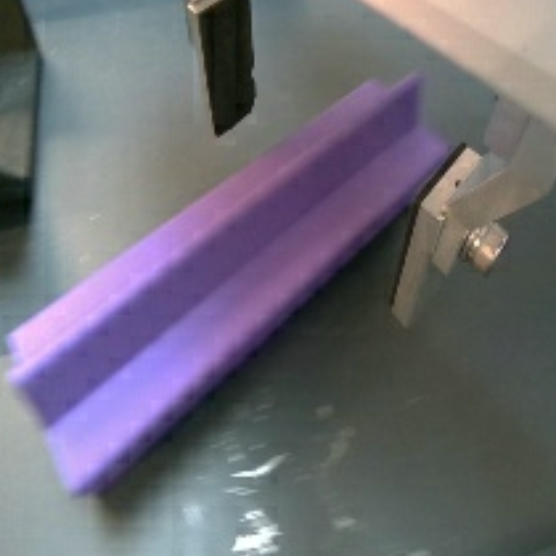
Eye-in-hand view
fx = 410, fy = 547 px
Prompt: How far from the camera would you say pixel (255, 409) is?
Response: About 140mm

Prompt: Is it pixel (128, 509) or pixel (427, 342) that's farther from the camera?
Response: Pixel (427, 342)

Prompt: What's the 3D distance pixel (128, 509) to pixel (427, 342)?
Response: About 110mm

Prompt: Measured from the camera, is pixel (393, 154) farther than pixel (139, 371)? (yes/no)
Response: Yes

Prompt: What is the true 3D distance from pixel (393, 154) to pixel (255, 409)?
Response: About 86mm

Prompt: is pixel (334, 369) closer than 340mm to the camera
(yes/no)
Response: Yes

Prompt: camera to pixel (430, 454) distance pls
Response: About 135mm

